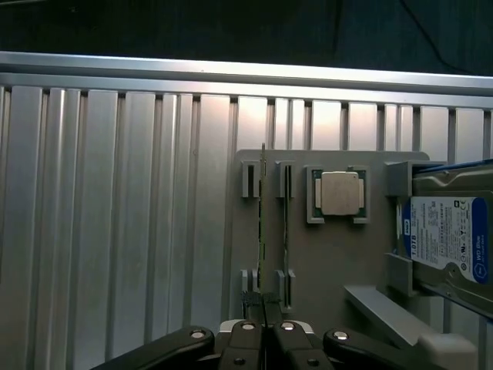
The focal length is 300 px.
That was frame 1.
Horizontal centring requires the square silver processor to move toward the left.
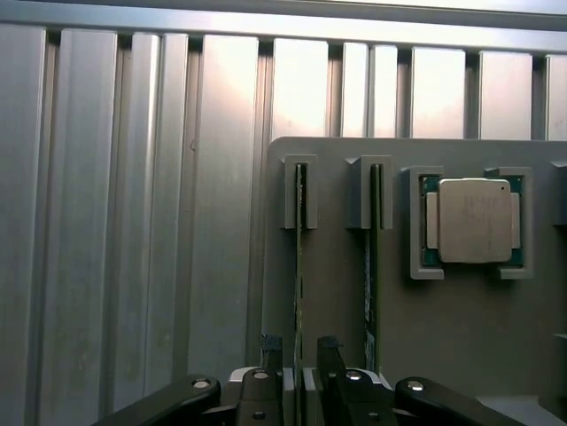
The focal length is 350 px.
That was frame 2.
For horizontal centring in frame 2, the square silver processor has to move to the left.
